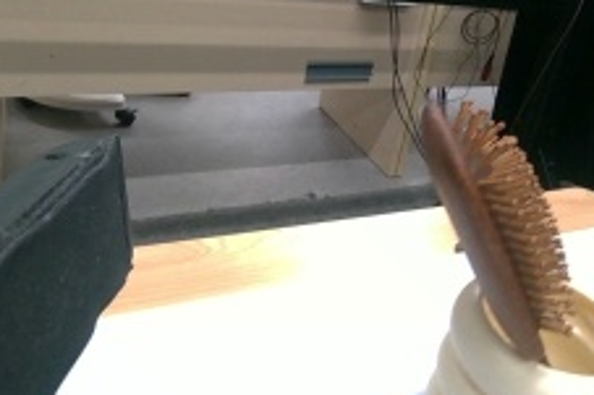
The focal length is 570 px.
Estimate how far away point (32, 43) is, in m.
1.270
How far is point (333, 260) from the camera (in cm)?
49.7
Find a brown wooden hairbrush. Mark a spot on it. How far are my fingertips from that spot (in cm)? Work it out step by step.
Where the fingertips would meet: at (382, 157), depth ~ 11.4 cm
Brown wooden hairbrush: at (480, 168), depth ~ 24.2 cm
Ahead = object depth - fingertip depth = 24.2 - 11.4 = 12.8 cm
Right of the fingertips ~ 5.3 cm
Down from the fingertips ~ 1.3 cm
Straight-line distance = sqrt(ahead**2 + right**2 + down**2) = sqrt(12.8**2 + 5.3**2 + 1.3**2) = 13.9 cm
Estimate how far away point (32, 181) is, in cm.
7.5
